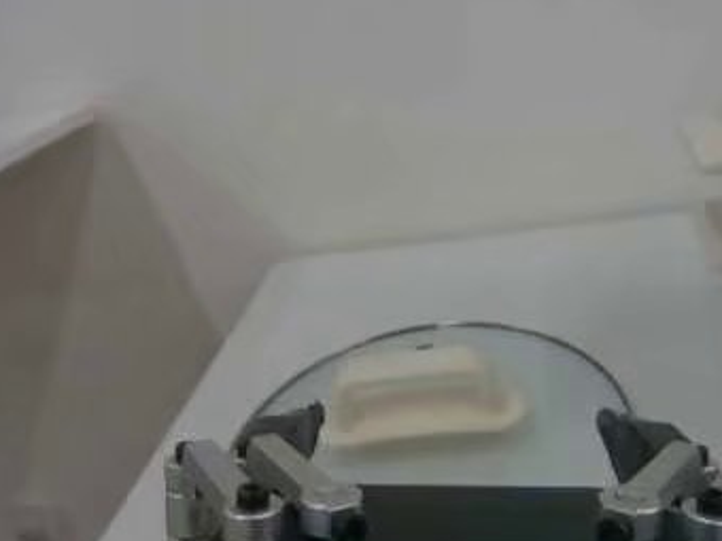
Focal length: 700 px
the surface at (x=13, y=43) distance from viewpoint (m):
0.782
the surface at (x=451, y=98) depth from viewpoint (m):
0.707
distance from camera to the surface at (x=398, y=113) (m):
0.726
